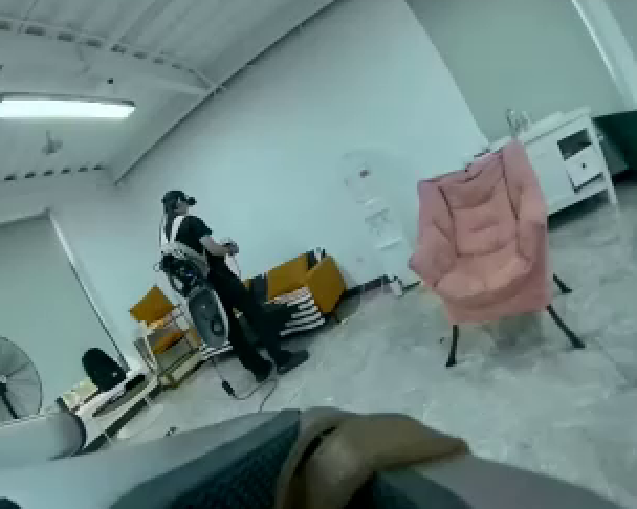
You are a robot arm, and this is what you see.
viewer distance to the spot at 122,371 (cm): 302
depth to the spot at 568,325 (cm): 123
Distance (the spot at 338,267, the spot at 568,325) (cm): 224
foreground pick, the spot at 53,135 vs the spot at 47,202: spot at 53,135
